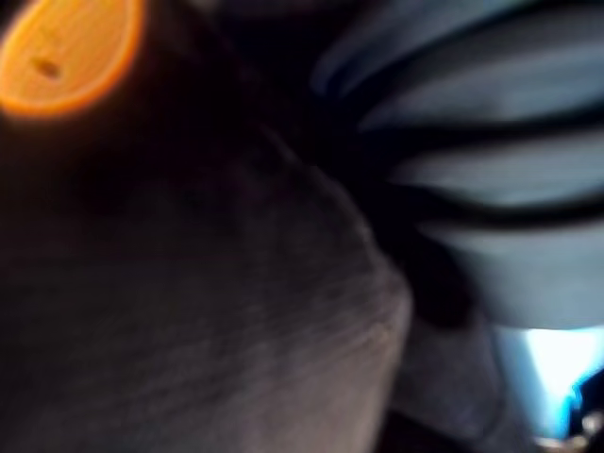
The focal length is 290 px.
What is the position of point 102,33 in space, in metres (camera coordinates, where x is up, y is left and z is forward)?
(0.058, 0.057, 0.082)

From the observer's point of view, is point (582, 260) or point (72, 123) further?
point (72, 123)

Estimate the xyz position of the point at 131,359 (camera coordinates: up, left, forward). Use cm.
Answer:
(-2.4, 3.7, 6.2)

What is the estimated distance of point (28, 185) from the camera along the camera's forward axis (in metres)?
0.066

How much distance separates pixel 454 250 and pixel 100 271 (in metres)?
0.077

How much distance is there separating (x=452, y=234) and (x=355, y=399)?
50 mm

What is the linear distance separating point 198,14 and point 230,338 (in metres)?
0.088

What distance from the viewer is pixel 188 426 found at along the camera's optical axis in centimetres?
6.0

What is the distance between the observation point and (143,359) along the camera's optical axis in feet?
0.205

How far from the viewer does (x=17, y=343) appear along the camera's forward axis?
5.5 cm

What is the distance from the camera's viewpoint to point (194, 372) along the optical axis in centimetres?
6.4

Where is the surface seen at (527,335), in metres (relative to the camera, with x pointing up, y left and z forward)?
(-0.022, -0.052, 0.071)

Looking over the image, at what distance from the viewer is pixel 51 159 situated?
7.1cm

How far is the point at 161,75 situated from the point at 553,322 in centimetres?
11.9

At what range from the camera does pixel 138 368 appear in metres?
0.061

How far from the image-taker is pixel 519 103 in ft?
0.143

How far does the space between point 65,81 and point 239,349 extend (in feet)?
0.275

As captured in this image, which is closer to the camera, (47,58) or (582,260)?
(582,260)

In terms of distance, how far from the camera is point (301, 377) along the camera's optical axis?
74 mm

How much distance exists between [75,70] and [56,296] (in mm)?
62
